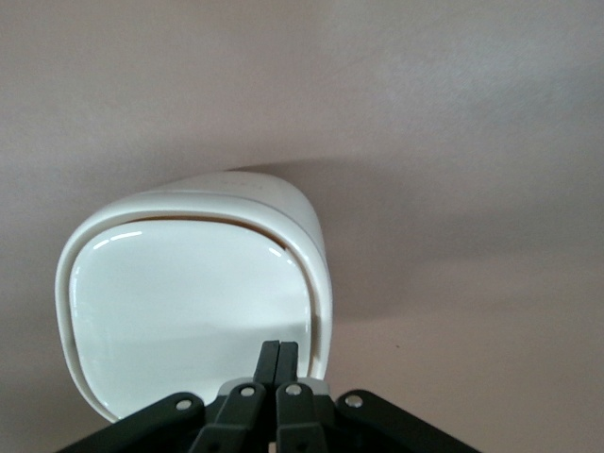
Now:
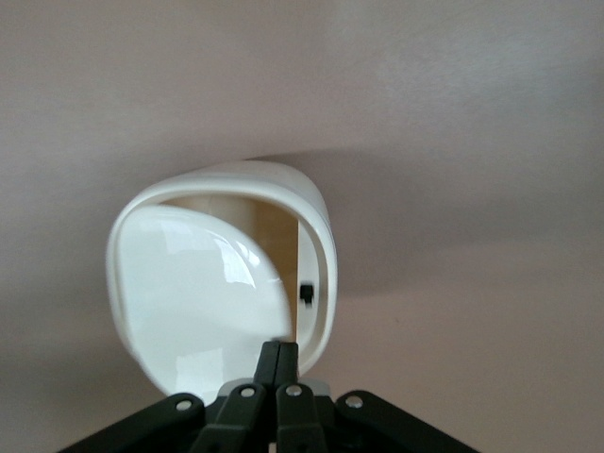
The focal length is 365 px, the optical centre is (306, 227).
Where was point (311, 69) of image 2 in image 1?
[303, 69]
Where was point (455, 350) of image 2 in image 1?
[461, 379]
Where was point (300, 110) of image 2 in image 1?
[291, 115]
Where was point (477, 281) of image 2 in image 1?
[486, 304]
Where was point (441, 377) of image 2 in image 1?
[446, 408]
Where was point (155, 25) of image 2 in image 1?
[126, 17]
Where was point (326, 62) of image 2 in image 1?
[319, 61]
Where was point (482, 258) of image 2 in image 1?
[492, 278]
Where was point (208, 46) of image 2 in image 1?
[186, 42]
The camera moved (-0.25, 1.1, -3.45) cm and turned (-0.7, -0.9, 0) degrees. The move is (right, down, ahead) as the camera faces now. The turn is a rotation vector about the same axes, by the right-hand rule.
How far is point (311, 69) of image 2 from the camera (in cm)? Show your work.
Same point in image 1: (303, 69)
Lens distortion: small
Corrected for the turn = (303, 69) rotated by (0.7, 0.9, 0) degrees = (309, 64)
Parallax in y = 64 - 69 = -5 px, too small to triangulate
Estimated depth ≈ 30.0 cm
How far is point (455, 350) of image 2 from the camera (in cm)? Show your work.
Same point in image 1: (461, 379)
Lens distortion: small
Corrected for the turn = (461, 379) rotated by (0.7, 0.9, 0) degrees = (467, 375)
Parallax in y = 375 - 350 = 25 px
Pixels from centre = 375 - 227 = 148 px
Depth = (focal length · move down - pixels from centre · move ahead) / parallax = (365 · 1.1 - 148 · (-3.45)) / 25 = (401.5 - (-510.6)) / 25 = 912.1 / 25 = 36.5 cm
